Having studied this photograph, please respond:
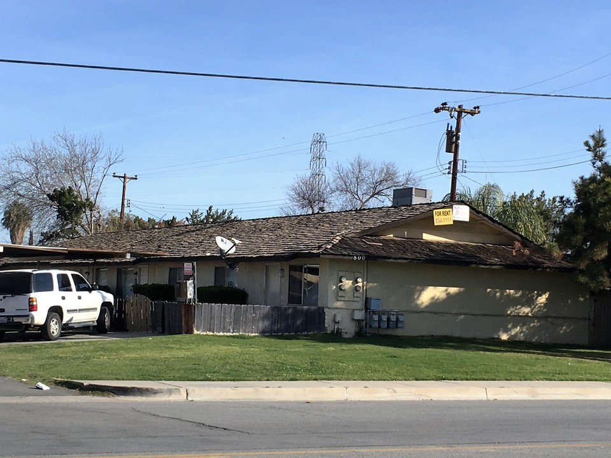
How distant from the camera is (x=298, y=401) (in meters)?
13.0

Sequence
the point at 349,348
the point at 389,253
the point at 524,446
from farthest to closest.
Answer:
the point at 389,253, the point at 349,348, the point at 524,446

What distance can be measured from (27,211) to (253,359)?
43.7m

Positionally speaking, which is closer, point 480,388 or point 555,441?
point 555,441

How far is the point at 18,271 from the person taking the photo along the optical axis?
2136 cm

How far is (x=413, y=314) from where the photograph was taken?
84.6 feet

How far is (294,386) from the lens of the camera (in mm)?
13664

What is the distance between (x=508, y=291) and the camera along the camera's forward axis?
90.2 feet

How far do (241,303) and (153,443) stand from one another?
59.3ft

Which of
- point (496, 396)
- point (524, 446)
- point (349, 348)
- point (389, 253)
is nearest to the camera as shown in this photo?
point (524, 446)

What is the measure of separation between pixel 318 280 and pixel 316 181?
44.8m

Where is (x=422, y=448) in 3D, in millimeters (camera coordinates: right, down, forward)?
(1316, 2464, 8977)

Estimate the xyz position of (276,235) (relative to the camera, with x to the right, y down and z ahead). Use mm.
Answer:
(-1059, 221, 29281)

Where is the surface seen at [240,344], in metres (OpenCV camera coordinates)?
(-1.64, 2.90, 20.09)

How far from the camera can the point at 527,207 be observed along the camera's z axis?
116 ft

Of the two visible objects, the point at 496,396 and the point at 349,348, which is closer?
the point at 496,396

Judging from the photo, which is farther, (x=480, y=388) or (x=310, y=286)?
(x=310, y=286)

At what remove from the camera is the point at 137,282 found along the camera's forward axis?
3400cm

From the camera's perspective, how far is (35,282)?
2144 cm

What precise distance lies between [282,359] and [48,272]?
27.0ft

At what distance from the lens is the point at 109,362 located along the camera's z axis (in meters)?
16.1

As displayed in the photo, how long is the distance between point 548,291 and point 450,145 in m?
11.3

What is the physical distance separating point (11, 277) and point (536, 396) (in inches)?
542
